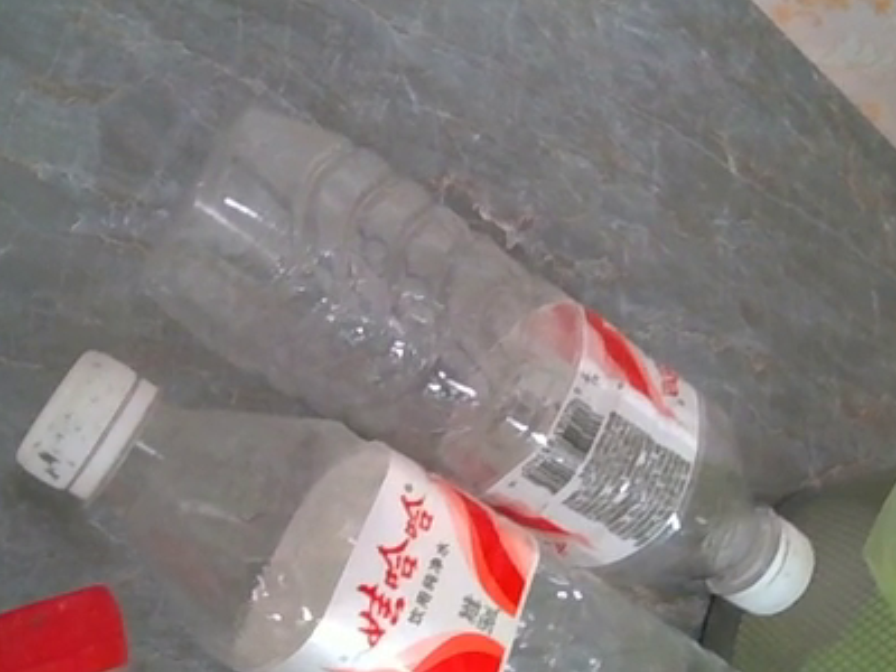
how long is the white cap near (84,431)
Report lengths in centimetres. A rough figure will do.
Roughly 3 centimetres

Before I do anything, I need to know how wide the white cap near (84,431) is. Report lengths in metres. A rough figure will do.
Roughly 0.02 metres

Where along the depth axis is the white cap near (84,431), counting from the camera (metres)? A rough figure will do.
Roughly 0.19 metres

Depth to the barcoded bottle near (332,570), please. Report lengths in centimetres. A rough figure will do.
Roughly 19 centimetres

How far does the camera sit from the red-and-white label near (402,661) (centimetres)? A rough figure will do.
Roughly 20 centimetres

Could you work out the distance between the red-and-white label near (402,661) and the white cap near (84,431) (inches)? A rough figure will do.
Roughly 3 inches

